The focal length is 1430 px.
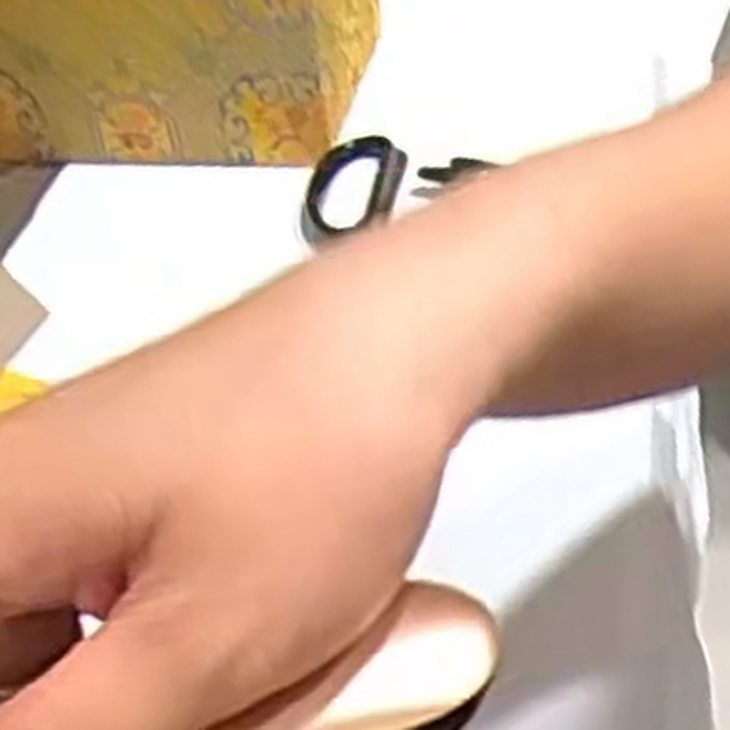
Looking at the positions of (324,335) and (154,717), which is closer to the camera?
(154,717)

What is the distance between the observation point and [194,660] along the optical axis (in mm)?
208

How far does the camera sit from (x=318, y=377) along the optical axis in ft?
0.737

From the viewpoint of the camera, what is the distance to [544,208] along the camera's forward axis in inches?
10.43

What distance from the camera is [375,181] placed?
2.123 feet

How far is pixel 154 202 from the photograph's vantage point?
26.11 inches

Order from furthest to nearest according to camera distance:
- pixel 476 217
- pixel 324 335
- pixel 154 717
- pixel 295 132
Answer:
pixel 295 132, pixel 476 217, pixel 324 335, pixel 154 717

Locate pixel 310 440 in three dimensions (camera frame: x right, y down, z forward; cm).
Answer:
(-0.8, 1.1, 21.8)

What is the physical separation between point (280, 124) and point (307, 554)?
45.4 cm

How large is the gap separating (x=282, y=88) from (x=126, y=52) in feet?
0.235

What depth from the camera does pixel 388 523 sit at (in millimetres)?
222

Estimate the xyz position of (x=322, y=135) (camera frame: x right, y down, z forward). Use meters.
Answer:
(-0.020, -0.105, 0.654)

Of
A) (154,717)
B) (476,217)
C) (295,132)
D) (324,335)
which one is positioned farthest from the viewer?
(295,132)

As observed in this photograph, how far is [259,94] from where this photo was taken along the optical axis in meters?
0.636

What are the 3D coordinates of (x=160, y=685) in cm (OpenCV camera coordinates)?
(-2.9, 4.5, 20.7)

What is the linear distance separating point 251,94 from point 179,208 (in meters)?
0.065

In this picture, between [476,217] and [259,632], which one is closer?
[259,632]

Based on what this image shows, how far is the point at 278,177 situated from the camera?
66.2 centimetres

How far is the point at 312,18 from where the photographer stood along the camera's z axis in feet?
2.067

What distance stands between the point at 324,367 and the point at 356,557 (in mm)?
30

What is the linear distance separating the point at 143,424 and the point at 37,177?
488 mm
